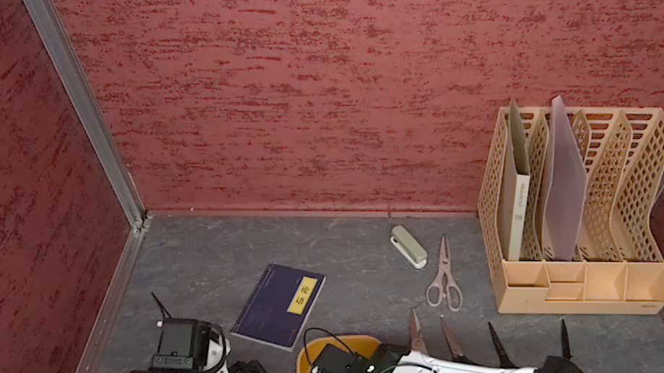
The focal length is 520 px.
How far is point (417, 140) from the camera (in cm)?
111.6
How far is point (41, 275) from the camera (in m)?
0.906
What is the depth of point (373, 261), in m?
1.151
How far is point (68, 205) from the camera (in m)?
0.994
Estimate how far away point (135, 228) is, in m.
1.265
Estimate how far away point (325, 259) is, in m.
1.152
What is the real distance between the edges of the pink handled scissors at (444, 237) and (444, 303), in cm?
16.4
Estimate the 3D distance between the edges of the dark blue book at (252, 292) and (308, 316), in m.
0.132
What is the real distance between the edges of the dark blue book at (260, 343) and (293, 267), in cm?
18.2
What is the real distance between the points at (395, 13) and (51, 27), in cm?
59.0
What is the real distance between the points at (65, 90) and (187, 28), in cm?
27.1
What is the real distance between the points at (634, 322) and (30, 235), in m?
1.133
